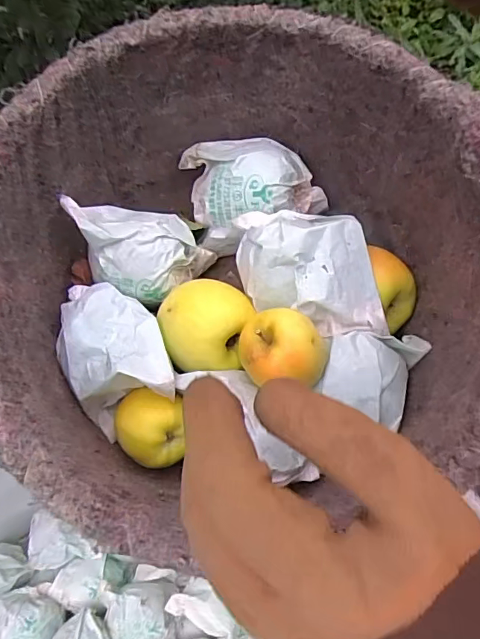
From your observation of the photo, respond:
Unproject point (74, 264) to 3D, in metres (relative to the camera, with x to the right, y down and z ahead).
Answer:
(-0.153, -0.051, 0.453)

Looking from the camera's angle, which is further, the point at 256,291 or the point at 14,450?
the point at 256,291

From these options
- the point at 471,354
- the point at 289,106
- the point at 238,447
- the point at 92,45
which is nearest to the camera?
the point at 238,447

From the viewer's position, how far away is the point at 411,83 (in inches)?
13.92

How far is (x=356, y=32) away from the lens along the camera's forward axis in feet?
1.213

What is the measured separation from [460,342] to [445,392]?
39 mm

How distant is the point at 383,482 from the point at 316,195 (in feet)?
1.170

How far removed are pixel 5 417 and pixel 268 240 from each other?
23.2 centimetres

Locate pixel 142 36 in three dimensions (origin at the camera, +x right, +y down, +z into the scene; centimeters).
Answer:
(-7.5, -21.9, 37.8)

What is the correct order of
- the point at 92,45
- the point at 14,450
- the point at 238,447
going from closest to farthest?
1. the point at 238,447
2. the point at 14,450
3. the point at 92,45

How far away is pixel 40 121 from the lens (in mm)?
362

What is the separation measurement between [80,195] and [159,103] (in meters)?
0.109

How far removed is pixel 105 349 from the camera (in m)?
0.380

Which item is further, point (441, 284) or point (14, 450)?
point (441, 284)

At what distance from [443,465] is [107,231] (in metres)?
0.309

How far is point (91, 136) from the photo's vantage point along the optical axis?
417 millimetres

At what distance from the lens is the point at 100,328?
391mm

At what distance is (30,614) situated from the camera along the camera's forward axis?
2.305 feet

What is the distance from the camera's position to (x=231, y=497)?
0.495 feet

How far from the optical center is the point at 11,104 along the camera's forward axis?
0.353 metres

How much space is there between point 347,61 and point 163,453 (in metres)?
0.340

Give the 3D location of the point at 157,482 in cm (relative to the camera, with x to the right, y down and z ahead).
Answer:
(-6.5, 12.8, 38.5)

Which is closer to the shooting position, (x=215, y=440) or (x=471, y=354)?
(x=215, y=440)
